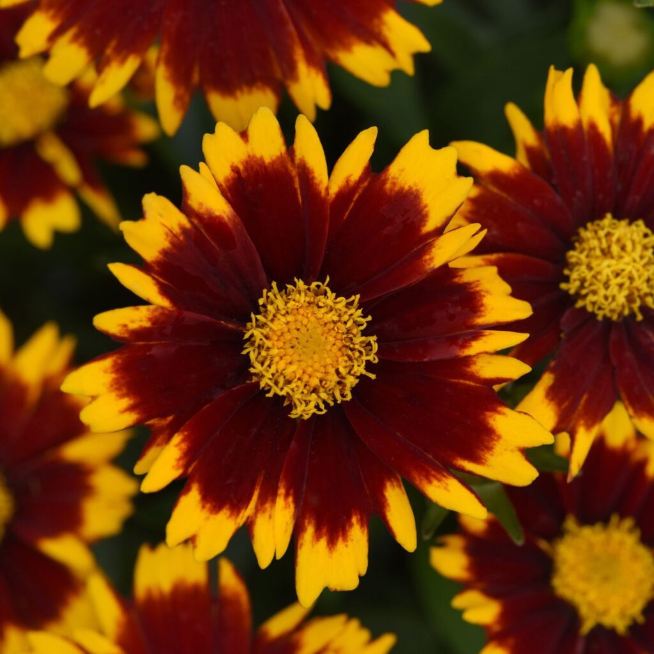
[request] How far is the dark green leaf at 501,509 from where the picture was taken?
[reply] 14.4 cm
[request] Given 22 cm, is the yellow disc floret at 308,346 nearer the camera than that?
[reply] yes
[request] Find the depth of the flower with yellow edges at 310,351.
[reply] 13.9 cm
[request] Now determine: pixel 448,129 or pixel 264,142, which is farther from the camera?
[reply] pixel 448,129
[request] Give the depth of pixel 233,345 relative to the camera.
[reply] 13.9 cm
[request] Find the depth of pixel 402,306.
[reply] 13.9 cm
